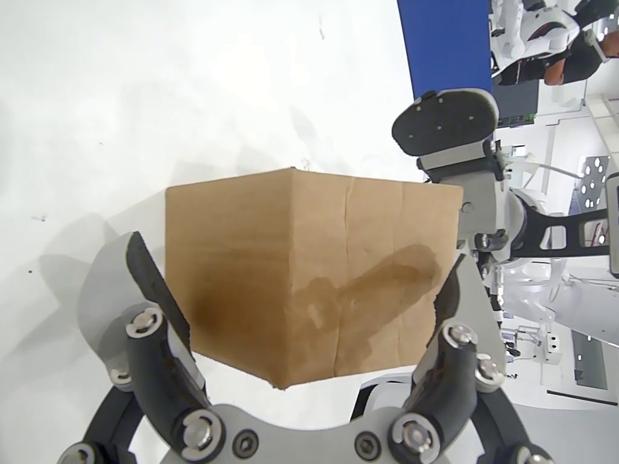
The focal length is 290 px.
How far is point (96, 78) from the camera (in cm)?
11.9
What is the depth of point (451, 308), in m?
0.09
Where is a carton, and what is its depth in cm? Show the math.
Pixel: (301, 275)
Edge pixels: (293, 385), (316, 172)
Apparent size = sqrt((316 - 293)^2 + (385 - 172)^2) = 214 px
True size ≈ 7.7 cm
Distance = focal length * true size / apparent size = 290 * 7.7 / 214 = 10.4 cm
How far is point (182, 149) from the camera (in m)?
0.15
